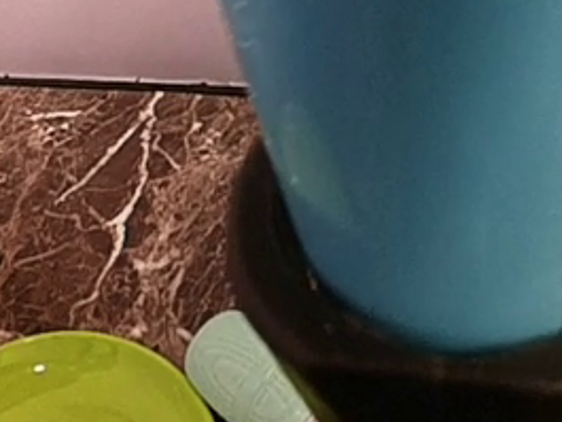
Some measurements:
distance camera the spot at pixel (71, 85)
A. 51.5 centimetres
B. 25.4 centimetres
A.
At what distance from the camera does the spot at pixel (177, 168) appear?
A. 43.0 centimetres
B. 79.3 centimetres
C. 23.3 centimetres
A.
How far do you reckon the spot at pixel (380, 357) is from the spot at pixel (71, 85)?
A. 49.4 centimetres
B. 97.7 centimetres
A.
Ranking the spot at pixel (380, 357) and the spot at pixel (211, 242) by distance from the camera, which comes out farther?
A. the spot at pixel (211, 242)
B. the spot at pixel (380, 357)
A.
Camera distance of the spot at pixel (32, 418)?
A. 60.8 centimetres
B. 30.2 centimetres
B.
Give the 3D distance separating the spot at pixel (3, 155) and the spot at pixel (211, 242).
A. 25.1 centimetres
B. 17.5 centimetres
B.
